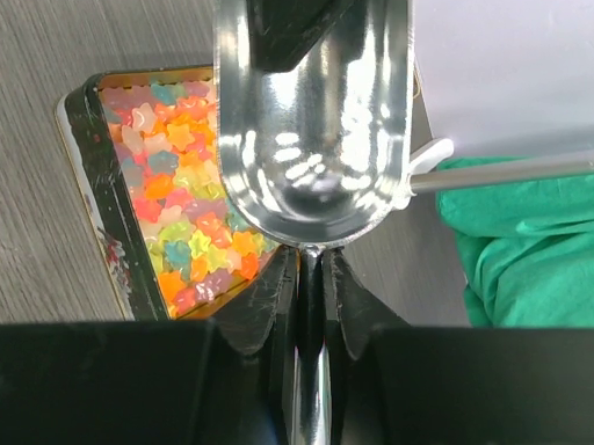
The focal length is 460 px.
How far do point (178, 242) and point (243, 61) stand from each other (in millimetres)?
218

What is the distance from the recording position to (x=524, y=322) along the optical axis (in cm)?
42.5

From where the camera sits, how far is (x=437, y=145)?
65.4 cm

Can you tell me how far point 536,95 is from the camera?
0.582 m

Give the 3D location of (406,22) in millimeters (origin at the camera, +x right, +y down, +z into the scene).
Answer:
(34, -61, 135)

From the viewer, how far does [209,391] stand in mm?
42

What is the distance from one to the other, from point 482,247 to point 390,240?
0.364 feet

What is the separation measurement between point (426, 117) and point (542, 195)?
0.823ft

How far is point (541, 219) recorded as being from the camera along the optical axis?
1.551ft

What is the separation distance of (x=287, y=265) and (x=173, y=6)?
312mm

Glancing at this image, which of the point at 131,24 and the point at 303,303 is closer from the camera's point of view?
the point at 303,303

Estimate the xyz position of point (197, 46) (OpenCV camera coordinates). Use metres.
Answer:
(-0.082, -0.145, 0.373)

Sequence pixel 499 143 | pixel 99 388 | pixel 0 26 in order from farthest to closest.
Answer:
pixel 499 143, pixel 0 26, pixel 99 388

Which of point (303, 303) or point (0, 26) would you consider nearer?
point (303, 303)

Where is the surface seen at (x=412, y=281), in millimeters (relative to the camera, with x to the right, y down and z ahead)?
(156, 79, 608)

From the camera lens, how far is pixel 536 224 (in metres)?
0.475

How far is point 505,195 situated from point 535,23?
0.241 m

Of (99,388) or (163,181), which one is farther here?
(163,181)

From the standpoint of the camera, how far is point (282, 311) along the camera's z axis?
93 mm

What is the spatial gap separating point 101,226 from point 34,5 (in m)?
0.144

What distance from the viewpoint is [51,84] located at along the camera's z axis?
28.7 centimetres

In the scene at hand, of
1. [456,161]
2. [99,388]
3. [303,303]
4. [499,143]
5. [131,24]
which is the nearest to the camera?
[99,388]

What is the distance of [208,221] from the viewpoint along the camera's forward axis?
1.161 feet
